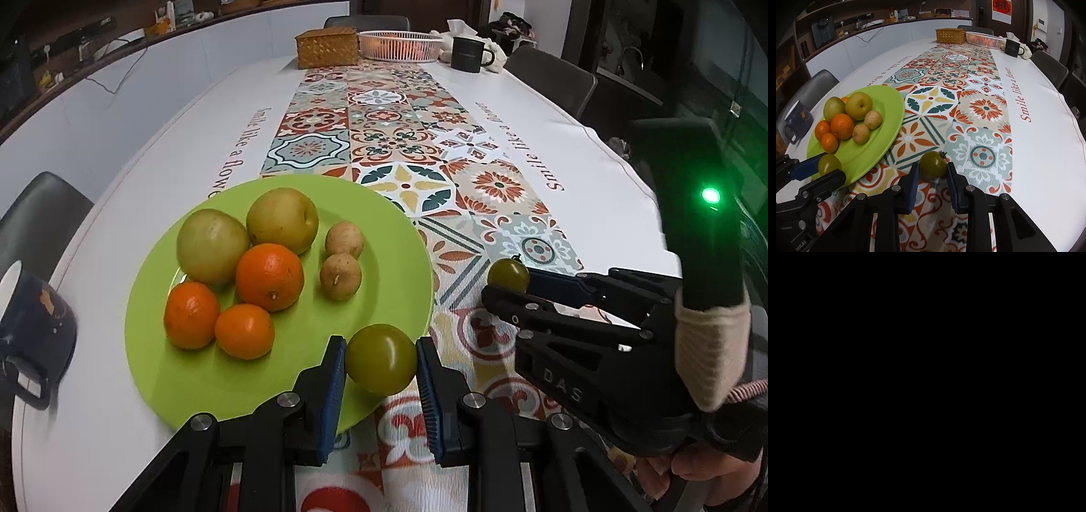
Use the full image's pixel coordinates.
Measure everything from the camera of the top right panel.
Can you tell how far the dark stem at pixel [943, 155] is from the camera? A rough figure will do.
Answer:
11 cm
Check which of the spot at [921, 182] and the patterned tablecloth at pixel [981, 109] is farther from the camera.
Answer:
The patterned tablecloth at pixel [981, 109]
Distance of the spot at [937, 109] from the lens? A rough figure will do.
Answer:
19 cm
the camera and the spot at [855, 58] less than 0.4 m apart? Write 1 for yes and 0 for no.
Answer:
0
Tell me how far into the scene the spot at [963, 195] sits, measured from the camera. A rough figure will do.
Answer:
7 cm
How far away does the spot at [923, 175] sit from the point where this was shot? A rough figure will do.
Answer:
12 cm
